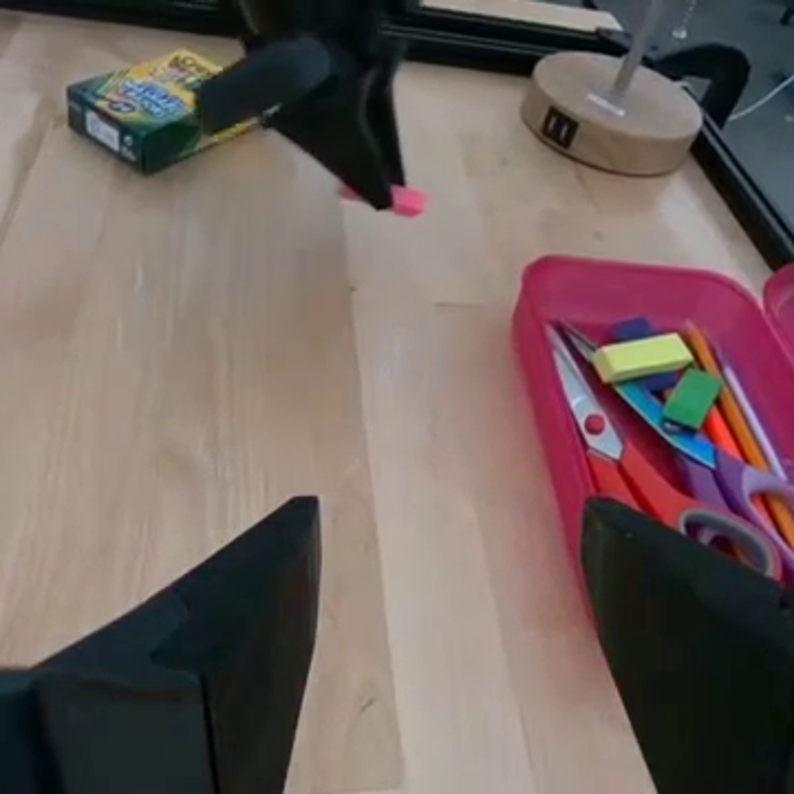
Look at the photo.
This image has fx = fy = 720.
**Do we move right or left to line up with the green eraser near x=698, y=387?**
right

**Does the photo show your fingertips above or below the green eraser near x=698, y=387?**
below

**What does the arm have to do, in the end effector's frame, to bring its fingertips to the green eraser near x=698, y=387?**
right by 0.155m / down by 0.067m / forward by 0.254m

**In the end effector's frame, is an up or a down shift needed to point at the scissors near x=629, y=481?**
down

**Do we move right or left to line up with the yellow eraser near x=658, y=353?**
right

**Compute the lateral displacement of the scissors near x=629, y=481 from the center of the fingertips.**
right by 0.105m

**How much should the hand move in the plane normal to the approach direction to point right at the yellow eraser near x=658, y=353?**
right by 0.136m / down by 0.053m

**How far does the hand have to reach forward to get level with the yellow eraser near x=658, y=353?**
0.267m

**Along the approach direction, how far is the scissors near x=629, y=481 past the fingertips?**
0.200m

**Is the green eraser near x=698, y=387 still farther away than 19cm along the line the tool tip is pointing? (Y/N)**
Y

